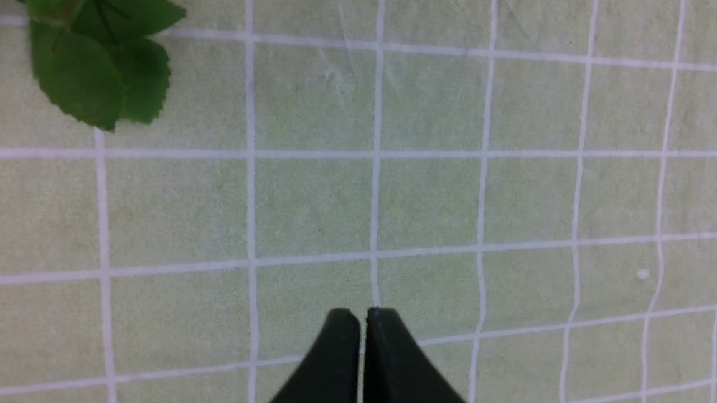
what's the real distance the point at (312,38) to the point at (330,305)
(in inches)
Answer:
Best guess: 3.9 in.
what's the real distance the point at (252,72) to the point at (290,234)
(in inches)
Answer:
Best guess: 2.3 in.
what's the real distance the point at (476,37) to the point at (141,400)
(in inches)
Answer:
Best guess: 7.2 in.
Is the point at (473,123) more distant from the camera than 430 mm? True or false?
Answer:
false
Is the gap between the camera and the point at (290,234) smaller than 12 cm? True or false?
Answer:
false
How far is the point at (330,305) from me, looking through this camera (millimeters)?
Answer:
217 mm or so.
